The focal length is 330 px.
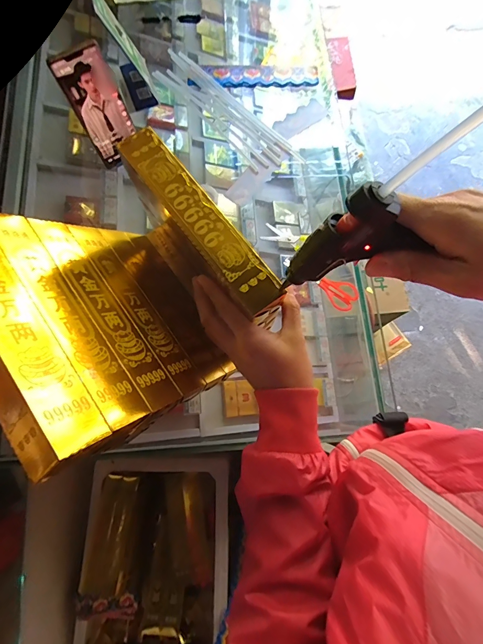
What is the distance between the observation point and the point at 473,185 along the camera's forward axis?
153.7cm

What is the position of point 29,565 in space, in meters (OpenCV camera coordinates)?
(-0.422, 0.484, 0.661)

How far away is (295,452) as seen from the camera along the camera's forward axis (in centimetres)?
29.8

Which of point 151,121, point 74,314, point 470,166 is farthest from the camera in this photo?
point 470,166

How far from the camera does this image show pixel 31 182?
1.959 ft

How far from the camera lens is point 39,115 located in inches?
24.61

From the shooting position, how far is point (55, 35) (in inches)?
26.31

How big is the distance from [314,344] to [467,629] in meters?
0.553

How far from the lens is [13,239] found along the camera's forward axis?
29.8 cm

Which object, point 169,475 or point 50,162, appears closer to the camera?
point 50,162

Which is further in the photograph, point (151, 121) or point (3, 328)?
point (151, 121)

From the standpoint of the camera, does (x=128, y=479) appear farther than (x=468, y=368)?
No

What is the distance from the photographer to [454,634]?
155 millimetres

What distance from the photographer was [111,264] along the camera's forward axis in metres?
0.378

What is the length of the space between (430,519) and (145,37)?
3.285 ft

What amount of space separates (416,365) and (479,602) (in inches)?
51.61

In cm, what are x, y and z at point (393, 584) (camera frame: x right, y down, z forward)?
(8.4, 14.5, 18.4)

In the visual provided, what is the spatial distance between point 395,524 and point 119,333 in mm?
266

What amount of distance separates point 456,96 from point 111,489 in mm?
2390

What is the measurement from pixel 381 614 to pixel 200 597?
946 millimetres

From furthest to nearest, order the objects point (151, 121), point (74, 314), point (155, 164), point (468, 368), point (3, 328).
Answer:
point (468, 368)
point (151, 121)
point (155, 164)
point (74, 314)
point (3, 328)

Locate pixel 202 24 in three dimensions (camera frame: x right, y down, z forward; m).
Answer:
(-0.095, -0.723, 0.806)

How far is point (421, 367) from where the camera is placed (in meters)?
1.329
